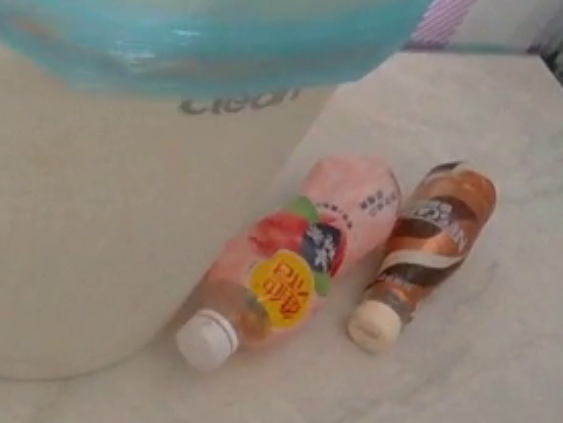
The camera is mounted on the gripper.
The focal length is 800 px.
the point at column 551, row 186 observed depth: 751 mm
the point at column 459, row 76 depth: 810 mm
farther target (the point at column 94, row 305, the point at column 411, row 158): the point at column 411, row 158
